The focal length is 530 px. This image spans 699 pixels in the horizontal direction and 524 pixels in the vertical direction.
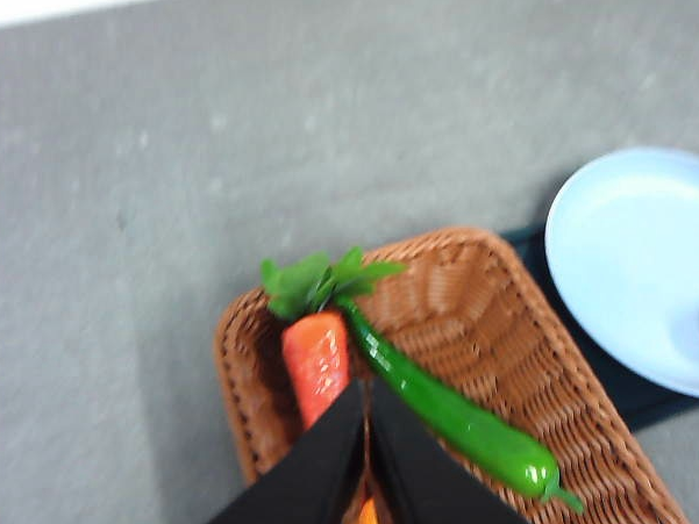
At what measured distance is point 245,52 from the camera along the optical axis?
0.550 meters

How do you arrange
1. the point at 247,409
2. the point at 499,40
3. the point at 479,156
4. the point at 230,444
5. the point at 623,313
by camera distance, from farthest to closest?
the point at 499,40 → the point at 479,156 → the point at 623,313 → the point at 230,444 → the point at 247,409

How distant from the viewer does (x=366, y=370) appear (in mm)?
340

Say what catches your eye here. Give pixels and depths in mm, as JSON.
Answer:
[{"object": "green pepper", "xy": [453, 411], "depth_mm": 313}]

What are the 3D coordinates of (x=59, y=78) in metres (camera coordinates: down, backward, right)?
(-0.179, -0.531, -0.281)

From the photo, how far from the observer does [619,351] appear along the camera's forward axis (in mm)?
361

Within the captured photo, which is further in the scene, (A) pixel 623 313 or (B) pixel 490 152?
(B) pixel 490 152

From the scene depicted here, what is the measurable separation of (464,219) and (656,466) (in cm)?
22.1

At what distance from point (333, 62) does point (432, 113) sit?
120mm

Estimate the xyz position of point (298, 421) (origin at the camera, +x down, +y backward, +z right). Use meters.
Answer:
(0.097, -0.322, -0.031)

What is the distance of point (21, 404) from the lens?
14.14 inches

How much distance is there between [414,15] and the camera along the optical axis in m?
0.581

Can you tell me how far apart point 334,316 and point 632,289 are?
24.0 cm

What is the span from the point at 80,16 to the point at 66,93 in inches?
4.76

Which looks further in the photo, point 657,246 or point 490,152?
point 490,152

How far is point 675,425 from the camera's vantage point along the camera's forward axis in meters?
0.346

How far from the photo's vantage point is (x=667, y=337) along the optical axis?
1.228ft

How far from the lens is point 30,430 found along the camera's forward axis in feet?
1.150
